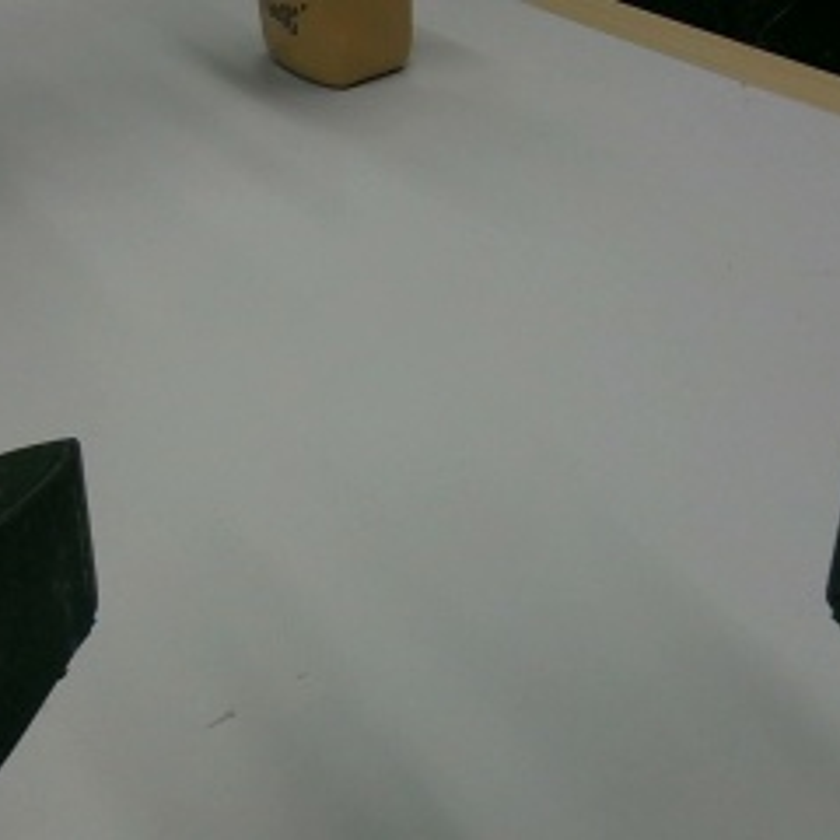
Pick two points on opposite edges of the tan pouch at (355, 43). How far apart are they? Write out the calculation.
Real size ≈ 7.5 cm
Opposite edges: (267, 43), (411, 43)
Size in pixels = 411 - 267 = 144 px
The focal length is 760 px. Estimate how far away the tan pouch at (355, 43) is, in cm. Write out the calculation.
Depth = focal length × real size / size in pixels = 760 × 7.5 / 144 = 39.6 cm
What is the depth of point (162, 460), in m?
0.216
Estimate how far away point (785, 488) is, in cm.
20.6
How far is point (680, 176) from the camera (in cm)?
32.5
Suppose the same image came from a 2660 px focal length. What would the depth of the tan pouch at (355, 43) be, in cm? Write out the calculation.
Depth = focal length × real size / size in pixels = 2660 × 7.5 / 144 = 138.5 cm
